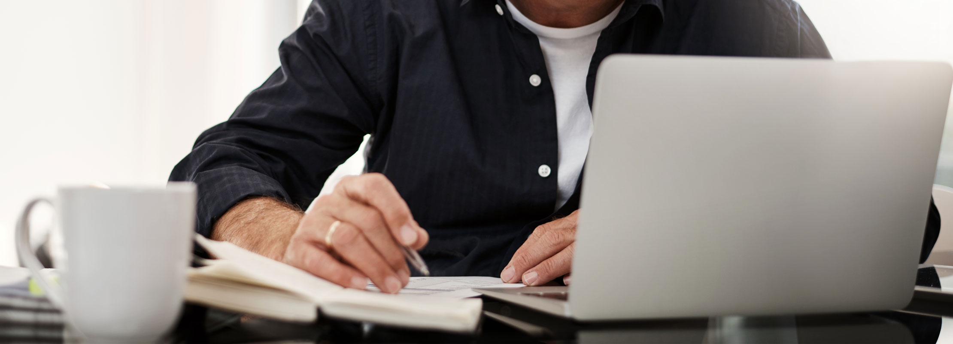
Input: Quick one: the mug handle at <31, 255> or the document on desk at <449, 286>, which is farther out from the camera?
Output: the document on desk
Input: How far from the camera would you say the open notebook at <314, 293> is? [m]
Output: 0.570m
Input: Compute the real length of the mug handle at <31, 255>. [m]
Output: 0.069m
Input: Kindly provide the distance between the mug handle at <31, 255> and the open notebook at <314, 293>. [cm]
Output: 19.2cm
